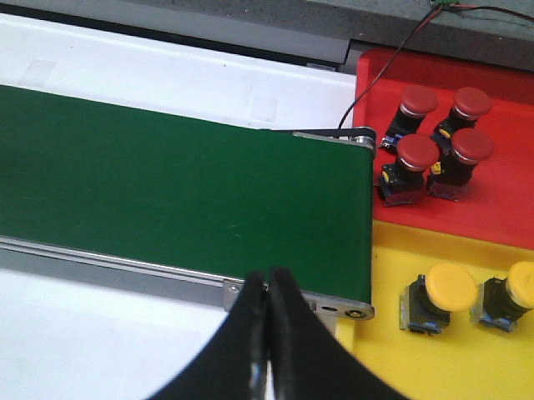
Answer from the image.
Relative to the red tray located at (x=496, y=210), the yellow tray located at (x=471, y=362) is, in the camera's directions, 69 mm left, 122 mm down and 87 mm back.
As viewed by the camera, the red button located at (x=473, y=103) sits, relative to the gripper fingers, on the right.
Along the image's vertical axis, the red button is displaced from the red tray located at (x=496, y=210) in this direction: up.
